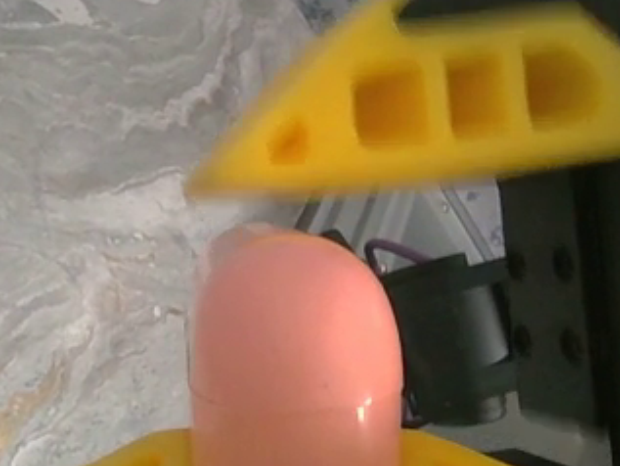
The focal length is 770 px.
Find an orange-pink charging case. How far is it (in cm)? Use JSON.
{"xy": [294, 406], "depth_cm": 6.8}
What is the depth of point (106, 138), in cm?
41.3
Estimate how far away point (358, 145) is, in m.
0.104
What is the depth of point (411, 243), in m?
0.662
